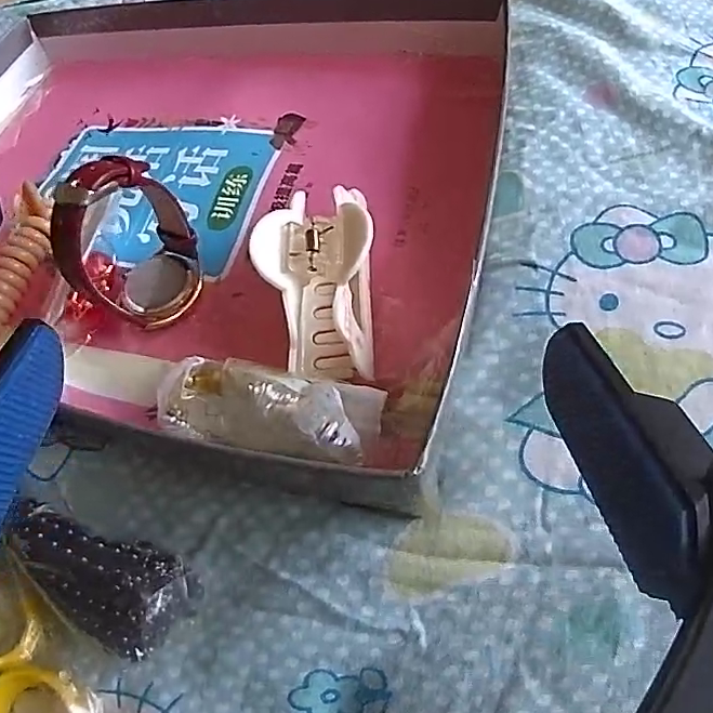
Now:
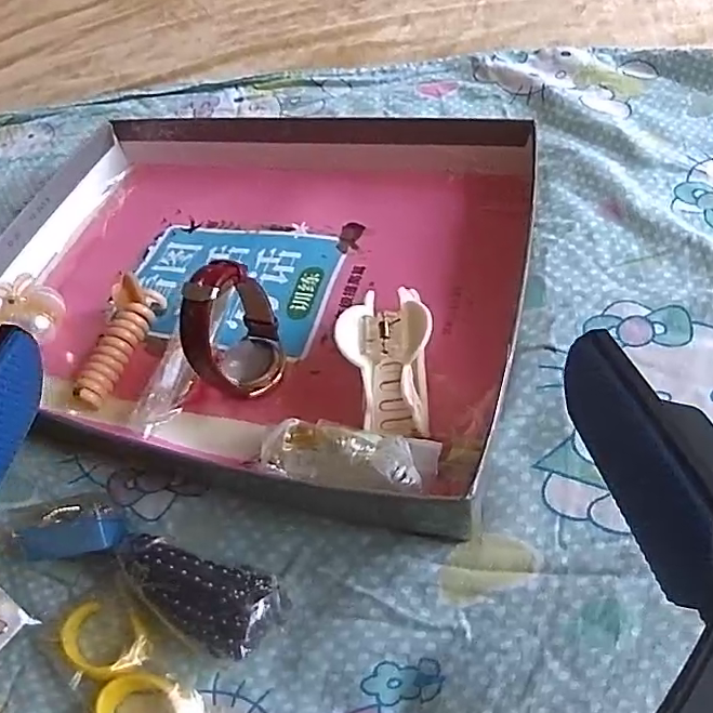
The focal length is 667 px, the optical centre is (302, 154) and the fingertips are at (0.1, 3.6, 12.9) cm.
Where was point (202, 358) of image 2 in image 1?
[76, 277]
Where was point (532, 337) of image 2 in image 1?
[507, 250]
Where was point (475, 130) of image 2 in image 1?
[437, 2]
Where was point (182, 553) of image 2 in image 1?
[68, 526]
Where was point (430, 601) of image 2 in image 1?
[373, 595]
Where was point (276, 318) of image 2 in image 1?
[193, 230]
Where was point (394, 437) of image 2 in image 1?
[323, 382]
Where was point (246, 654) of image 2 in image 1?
[147, 653]
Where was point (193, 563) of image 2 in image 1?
[80, 540]
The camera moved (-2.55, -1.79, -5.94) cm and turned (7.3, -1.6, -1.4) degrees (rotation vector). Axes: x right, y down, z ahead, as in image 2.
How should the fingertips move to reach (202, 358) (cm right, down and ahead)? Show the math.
In image 1: (76, 277)
Lens distortion: small
With the camera's turn undone = (76, 277) rotated by (-7.3, 1.6, 1.4) degrees = (86, 360)
Shift in x = 86 - 202 = -116 px
Pixels from centre = 86 - 302 = -216 px
Depth = (focal length · move right - pixels from centre · move ahead) / shift = (667 · (-2.55) - (-216) · (-5.94)) / (-116) = (-1700.85 - 1283.04) / (-116) = -2983.89 / (-116) = 25.7 cm
Right of the camera ≈ -4.0 cm
Down from the camera ≈ 8.2 cm
Offset = (right, down, depth) - fingertips = (-4.0, 8.2, 25.7) - (0.1, 3.6, 12.9) = (-4.1, 4.6, 12.8) cm
Between the fingers? no
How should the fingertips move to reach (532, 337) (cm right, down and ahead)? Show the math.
In image 1: (507, 250)
Lens distortion: too large to triangulate
Estimated depth ≈ 28.3 cm
Right of the camera ≈ 10.5 cm
Down from the camera ≈ 8.3 cm
Offset = (right, down, depth) - fingertips = (10.5, 8.3, 28.3) - (0.1, 3.6, 12.9) = (10.4, 4.7, 15.4) cm
Between the fingers? no
